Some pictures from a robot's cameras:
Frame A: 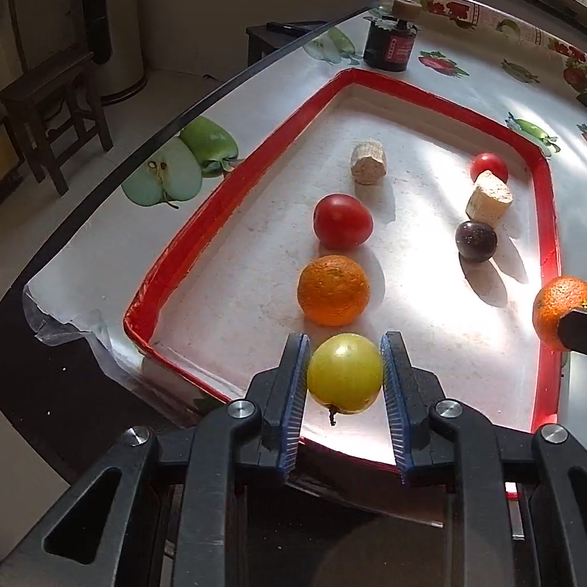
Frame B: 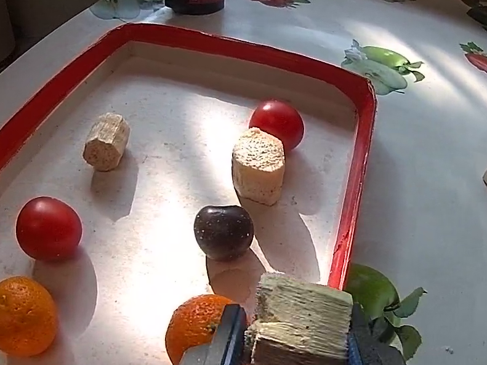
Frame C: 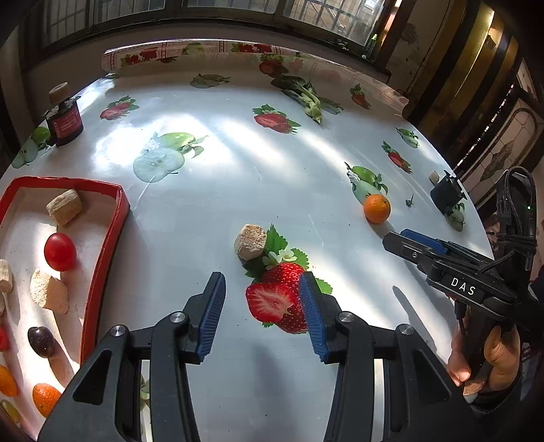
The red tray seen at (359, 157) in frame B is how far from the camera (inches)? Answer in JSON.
{"answer_in": 8.5}
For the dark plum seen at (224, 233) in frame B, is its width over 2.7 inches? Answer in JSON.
{"answer": false}
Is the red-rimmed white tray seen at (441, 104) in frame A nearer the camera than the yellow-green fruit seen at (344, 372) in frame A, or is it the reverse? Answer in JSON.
{"answer": "yellow-green fruit"}
